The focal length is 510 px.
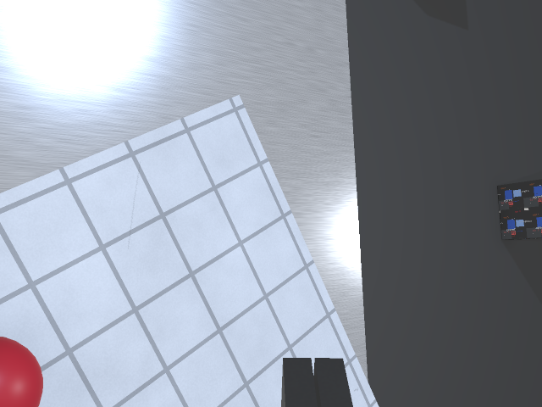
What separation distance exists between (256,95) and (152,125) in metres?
0.069

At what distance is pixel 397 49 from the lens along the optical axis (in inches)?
61.86

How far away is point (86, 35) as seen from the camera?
242mm

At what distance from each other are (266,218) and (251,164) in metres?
0.032

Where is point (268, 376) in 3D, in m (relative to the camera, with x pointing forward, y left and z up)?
(0.279, 0.001, -0.095)

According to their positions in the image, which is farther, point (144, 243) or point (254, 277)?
point (254, 277)

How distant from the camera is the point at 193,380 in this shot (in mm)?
254

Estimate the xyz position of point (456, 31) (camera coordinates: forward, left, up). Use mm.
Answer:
(1763, -643, 596)

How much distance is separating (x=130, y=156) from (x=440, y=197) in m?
1.496

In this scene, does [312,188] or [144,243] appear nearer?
[144,243]

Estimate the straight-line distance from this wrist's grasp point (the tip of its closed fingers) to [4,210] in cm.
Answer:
15.4

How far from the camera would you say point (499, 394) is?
1.678 meters

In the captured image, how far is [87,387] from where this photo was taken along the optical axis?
0.738 feet

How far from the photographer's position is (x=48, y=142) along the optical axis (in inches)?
8.94

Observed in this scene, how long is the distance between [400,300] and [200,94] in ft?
4.251

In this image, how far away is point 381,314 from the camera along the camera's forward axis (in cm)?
140.8

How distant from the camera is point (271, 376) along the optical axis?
280 millimetres

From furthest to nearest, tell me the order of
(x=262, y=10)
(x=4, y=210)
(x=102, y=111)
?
(x=262, y=10)
(x=102, y=111)
(x=4, y=210)

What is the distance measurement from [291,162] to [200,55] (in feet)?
0.265

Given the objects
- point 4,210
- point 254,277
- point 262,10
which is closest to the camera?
point 4,210

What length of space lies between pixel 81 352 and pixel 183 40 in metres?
0.165

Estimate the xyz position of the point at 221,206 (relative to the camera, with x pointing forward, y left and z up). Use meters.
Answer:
(0.274, 0.027, -0.002)

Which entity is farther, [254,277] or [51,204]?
[254,277]

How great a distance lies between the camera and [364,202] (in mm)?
1417

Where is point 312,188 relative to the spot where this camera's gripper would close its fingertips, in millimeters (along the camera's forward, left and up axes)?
(180, -15, 55)
